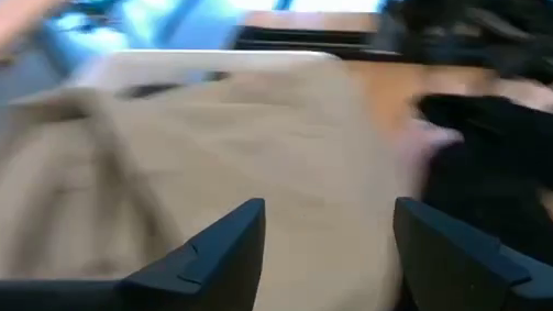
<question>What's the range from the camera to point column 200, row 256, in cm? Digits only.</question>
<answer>7.0</answer>
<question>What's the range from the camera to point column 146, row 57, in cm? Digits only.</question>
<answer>43.8</answer>
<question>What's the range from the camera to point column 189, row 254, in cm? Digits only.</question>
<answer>7.1</answer>
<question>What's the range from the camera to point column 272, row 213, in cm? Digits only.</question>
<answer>28.8</answer>
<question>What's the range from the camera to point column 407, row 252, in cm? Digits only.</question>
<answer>9.4</answer>
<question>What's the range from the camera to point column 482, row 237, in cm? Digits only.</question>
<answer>7.3</answer>
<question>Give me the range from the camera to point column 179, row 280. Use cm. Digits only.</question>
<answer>6.1</answer>
